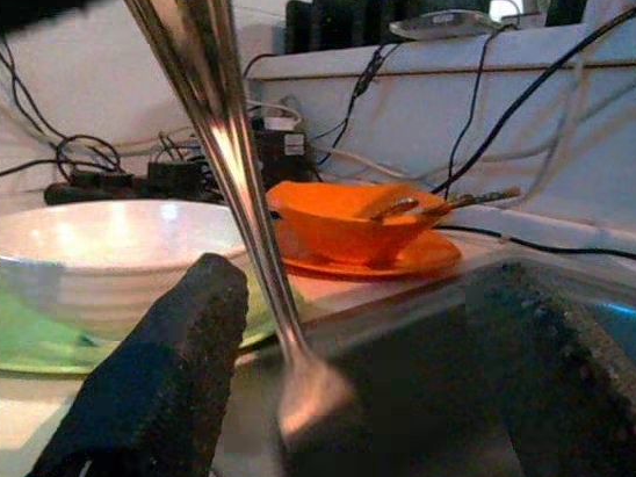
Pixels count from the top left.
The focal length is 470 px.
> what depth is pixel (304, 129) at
821 mm.
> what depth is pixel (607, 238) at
458 mm.
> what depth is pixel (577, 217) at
487 mm.
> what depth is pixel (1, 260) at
213 mm.
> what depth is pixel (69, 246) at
317 mm.
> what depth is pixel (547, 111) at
481 mm.
